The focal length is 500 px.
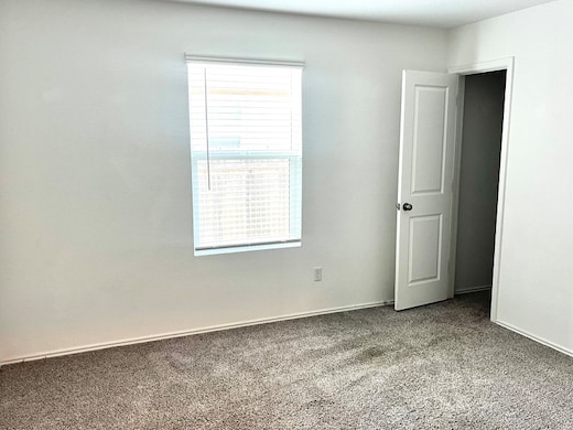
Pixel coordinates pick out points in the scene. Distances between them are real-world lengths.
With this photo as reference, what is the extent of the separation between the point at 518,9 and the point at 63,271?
145 inches

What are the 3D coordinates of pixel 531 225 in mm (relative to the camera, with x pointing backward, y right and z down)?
(-3673, 1813, 78)

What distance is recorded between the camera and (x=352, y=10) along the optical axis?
366 centimetres

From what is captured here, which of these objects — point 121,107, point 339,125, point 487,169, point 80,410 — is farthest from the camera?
point 487,169

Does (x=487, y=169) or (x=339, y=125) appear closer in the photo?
(x=339, y=125)

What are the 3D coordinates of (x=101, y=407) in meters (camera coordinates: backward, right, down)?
(-2.76, -1.01, 1.06)

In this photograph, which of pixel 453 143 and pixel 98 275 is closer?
pixel 98 275

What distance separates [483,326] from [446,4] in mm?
2404

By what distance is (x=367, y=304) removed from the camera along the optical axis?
439 centimetres

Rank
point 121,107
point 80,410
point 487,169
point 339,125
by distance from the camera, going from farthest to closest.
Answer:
point 487,169 > point 339,125 > point 121,107 > point 80,410

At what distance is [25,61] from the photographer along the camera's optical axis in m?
3.17

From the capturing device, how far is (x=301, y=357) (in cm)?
338

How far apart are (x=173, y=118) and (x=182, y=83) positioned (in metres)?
0.25

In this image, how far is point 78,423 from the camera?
2605mm

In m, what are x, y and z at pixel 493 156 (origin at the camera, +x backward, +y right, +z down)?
(-4.77, 1.97, -0.56)

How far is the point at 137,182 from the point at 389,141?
209 cm

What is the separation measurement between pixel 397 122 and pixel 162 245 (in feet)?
7.13

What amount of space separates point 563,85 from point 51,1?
336 centimetres

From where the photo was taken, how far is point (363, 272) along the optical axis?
4.34 m

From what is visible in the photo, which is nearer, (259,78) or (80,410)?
(80,410)

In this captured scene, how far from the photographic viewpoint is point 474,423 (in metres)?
2.56

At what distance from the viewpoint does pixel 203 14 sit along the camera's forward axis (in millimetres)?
3550

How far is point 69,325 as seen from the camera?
3465mm
